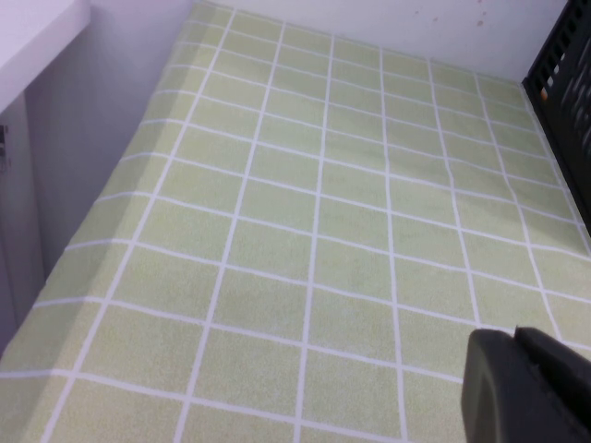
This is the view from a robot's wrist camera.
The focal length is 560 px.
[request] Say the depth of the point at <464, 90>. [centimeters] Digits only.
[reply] 51.6
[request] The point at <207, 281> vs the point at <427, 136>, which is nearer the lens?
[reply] point at <207, 281>
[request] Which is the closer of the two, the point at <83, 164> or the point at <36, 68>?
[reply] point at <36, 68>
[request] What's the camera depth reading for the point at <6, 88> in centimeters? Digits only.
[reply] 40.6
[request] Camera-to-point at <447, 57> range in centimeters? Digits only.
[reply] 54.8
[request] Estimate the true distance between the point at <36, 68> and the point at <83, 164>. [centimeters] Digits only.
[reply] 21.9
